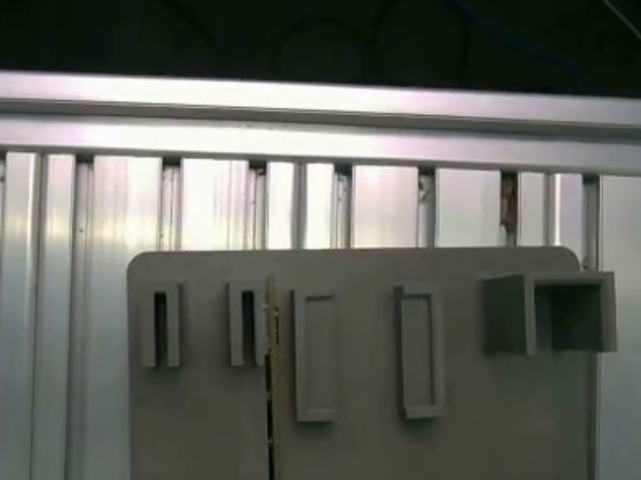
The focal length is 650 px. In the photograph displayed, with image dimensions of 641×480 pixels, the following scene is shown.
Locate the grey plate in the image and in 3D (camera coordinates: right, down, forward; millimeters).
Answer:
(371, 439), at (23, 90, 289)

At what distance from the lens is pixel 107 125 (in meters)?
0.296

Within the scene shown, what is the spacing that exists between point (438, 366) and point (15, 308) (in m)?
0.191

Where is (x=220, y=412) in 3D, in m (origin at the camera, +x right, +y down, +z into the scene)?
(-0.044, 0.076, 0.279)

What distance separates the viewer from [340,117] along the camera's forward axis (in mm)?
314

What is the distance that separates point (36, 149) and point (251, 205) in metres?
0.103

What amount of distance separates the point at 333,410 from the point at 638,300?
15.9 cm

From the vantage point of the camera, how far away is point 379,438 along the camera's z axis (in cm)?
28.9

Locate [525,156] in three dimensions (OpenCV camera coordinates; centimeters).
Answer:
(9.6, -3.9, 32.6)

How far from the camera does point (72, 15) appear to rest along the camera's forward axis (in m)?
1.132

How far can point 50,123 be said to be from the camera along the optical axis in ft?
0.956

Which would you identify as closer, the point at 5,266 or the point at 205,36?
the point at 5,266

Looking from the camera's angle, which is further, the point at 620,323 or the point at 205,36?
the point at 205,36

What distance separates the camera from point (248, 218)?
30.2cm

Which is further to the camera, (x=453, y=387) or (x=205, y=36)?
(x=205, y=36)

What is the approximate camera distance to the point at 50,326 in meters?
0.280

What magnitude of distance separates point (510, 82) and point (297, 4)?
41.1 cm

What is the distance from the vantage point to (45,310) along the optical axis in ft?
0.919
